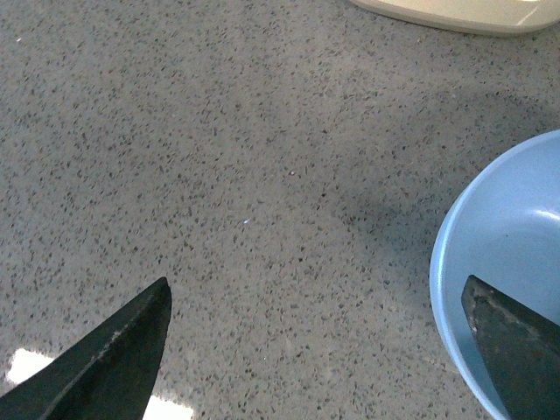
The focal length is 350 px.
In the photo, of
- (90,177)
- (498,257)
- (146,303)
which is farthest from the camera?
(90,177)

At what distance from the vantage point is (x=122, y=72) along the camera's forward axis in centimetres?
22.3

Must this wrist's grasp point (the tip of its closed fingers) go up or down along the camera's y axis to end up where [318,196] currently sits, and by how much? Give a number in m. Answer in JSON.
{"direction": "up", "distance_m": 0.032}

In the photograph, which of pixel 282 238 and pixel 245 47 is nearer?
pixel 282 238

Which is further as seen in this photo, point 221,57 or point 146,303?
point 221,57

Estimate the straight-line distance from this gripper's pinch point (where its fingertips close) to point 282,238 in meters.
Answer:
0.099

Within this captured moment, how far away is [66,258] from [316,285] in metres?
0.146

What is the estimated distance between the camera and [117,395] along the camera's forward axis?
7.3 centimetres

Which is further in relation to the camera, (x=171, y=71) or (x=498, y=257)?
(x=171, y=71)

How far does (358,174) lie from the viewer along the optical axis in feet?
0.673

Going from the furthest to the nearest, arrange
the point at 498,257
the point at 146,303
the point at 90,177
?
the point at 90,177, the point at 498,257, the point at 146,303

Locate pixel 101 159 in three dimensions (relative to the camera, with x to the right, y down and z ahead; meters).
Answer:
(-0.110, -0.034, 0.214)

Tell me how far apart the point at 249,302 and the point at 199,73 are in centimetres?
14.5

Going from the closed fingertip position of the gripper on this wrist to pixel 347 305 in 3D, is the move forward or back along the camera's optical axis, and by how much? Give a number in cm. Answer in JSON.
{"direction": "forward", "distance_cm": 9.2}

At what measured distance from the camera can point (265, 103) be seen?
8.47 inches

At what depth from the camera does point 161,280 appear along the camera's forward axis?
9.7 centimetres

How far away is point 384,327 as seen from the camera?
0.625ft

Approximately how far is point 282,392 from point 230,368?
0.100 ft

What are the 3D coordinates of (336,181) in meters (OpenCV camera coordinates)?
(0.033, -0.020, 0.205)

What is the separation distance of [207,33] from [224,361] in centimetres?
20.2

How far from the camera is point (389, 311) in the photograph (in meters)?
0.192

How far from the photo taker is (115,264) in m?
0.202

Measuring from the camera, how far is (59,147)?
0.216 metres

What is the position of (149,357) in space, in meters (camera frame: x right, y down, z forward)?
(-0.032, 0.035, 0.086)

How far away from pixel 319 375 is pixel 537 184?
0.150m

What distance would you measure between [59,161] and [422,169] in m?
0.221

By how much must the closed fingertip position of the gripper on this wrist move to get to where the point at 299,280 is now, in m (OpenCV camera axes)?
(0.002, 0.015, 0.095)
